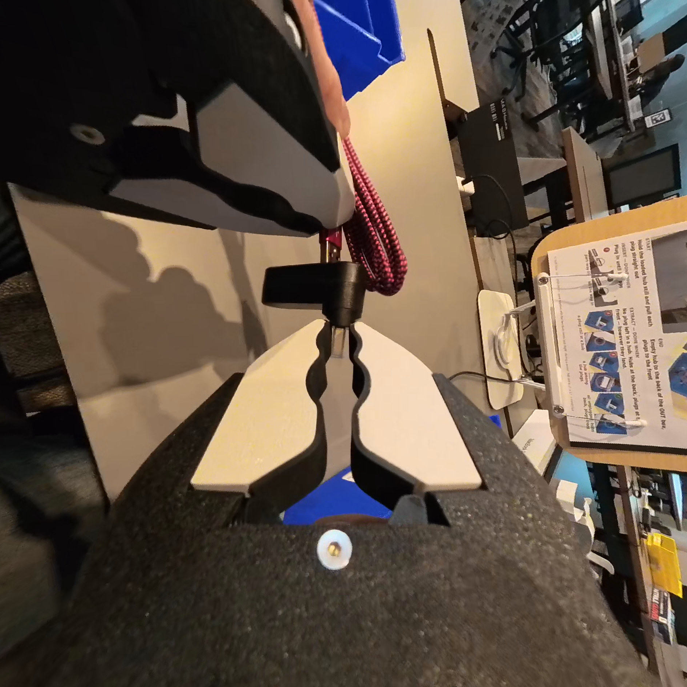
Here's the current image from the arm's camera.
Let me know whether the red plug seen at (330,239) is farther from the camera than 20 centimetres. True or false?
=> False
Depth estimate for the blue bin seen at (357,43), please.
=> Roughly 24.6 centimetres
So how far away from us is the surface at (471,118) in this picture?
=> Roughly 59.5 centimetres
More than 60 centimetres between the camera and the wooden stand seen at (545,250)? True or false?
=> False
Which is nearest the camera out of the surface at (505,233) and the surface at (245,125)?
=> The surface at (245,125)
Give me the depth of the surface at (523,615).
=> Roughly 4.3 centimetres
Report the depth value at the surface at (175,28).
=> Roughly 4.9 centimetres
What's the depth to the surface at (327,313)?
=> Roughly 13.3 centimetres
